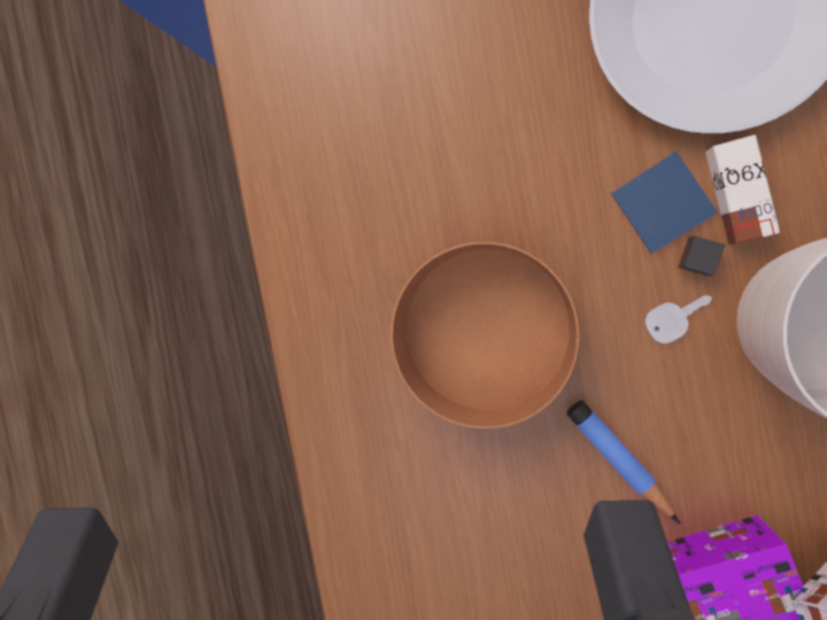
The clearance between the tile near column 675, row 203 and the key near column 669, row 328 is 38 millimeters.
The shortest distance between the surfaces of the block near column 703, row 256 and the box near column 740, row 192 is 7 millimeters.
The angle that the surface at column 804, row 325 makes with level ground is 0°.
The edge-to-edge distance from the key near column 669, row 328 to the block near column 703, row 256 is 14 millimeters.
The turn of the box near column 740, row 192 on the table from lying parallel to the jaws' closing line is 76°.
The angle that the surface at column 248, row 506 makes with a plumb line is 0°.
